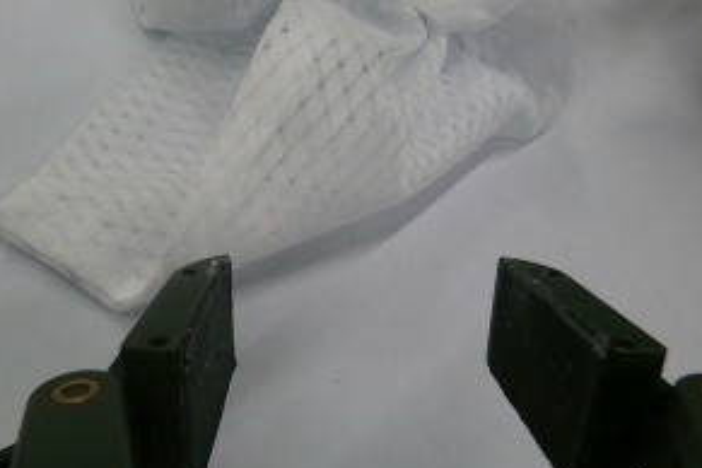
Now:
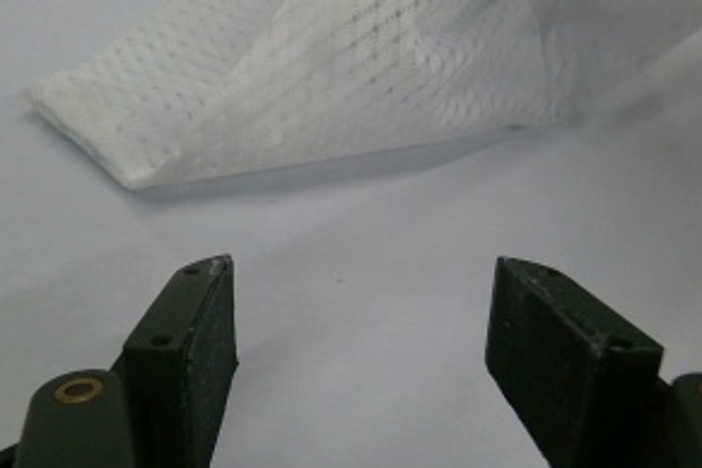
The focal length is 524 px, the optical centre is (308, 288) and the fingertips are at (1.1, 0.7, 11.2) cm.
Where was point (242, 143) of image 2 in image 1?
[228, 244]
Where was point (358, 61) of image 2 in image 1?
[335, 127]
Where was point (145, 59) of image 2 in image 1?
[101, 162]
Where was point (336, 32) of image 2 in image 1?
[305, 103]
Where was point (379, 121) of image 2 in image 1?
[373, 185]
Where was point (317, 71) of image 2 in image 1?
[294, 148]
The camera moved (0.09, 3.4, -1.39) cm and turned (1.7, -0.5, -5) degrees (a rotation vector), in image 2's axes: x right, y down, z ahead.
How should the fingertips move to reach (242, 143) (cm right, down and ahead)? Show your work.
Same point in image 1: (228, 244)
Lens distortion: small
Without the rotation = (228, 244) rotated by (-1.7, 0.5, 5) degrees = (236, 253)
Parallax in y = 253 - 143 = 110 px
Pixels from centre = 253 - 288 = -35 px
Depth = (focal length * move down - pixels from centre * move ahead) / parallax = (524 * 3.4 - (-35) * (-1.39)) / 110 = (1781.6 - 48.65) / 110 = 1732.95 / 110 = 15.8 cm
Right of the camera = (x - centre x) * depth / focal length = (242 - 308) * 15.8 / 524 = -2.0 cm
Down from the camera = (y - centre y) * depth / focal length = (143 - 288) * 15.8 / 524 = -4.4 cm
Offset = (right, down, depth) - fingertips = (-2.0, -4.4, 15.8) - (1.1, 0.7, 11.2) = (-3.1, -5.1, 4.6) cm
Would the fingertips close on that exact spot? no
